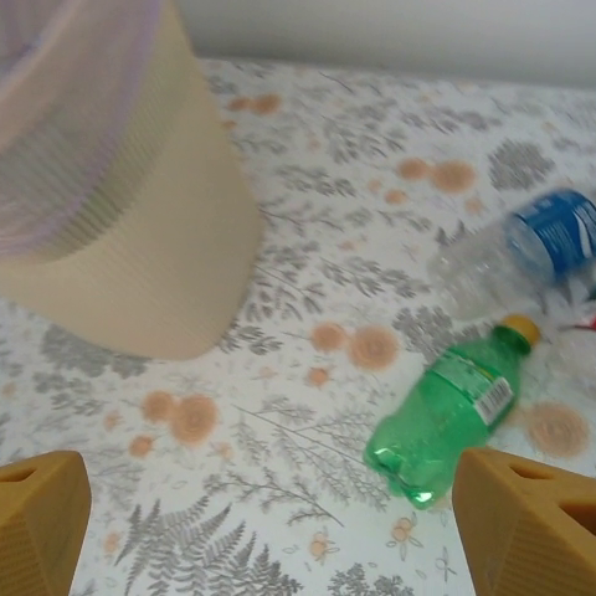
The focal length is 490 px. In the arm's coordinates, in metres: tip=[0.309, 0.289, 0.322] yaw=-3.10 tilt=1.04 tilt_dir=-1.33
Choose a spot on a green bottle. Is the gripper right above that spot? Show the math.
Green bottle: at (450, 412)
Spot straight below the gripper: (410, 560)
Gap right in the image ~ 0.043 m
Gap up in the image ~ 0.083 m
Image right, in the arm's axes = (cos(yaw), sin(yaw)) = (cos(-3.10), sin(-3.10)) = (-0.999, -0.042)
Image up, in the arm's axes = (-sin(yaw), cos(yaw)) = (0.042, -0.999)
Move = gap right * image right + gap up * image up = 0.043 * (-0.999, -0.042) + 0.083 * (0.042, -0.999) = (-0.039, -0.085) m
New position = tip + move = (0.309, 0.289) + (-0.039, -0.085) = (0.270, 0.204) m
Distance to move = sqrt((-0.039)**2 + (-0.085)**2) = 0.094 m
Lined up (within 0.02 m)? 0.094 >= 0.02, so no
